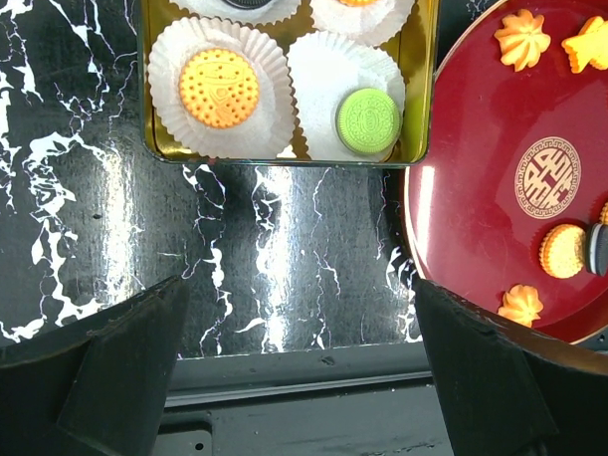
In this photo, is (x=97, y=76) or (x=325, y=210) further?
(x=325, y=210)

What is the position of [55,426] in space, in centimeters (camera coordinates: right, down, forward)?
(-4.5, 3.6, 6.9)

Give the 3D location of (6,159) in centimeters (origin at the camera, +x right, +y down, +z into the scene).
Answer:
(-18.1, -4.2, 23.7)

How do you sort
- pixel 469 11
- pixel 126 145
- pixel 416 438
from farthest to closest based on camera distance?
pixel 416 438
pixel 469 11
pixel 126 145

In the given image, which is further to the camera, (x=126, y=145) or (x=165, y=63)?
(x=126, y=145)

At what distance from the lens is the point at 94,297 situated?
26.3 cm

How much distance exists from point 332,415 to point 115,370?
0.275 meters

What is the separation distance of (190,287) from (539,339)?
23.4 centimetres

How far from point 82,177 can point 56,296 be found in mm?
81

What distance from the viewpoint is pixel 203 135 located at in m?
0.243

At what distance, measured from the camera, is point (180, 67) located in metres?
0.237

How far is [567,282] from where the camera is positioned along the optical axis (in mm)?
359

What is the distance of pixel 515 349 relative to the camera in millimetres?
80

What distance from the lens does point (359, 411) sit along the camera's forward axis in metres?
0.331

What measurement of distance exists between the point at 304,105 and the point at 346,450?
0.288 metres

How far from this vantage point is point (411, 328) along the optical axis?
0.331 meters

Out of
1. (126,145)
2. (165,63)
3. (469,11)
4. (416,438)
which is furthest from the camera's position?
(416,438)

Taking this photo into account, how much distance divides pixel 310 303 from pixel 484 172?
17.7 cm

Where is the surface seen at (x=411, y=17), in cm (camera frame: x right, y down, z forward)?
(7.3, -14.3, 26.3)

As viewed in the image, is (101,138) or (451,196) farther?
(451,196)

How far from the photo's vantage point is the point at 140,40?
20.5cm

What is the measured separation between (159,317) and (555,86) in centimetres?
35.3

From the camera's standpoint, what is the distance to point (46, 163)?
24.3cm
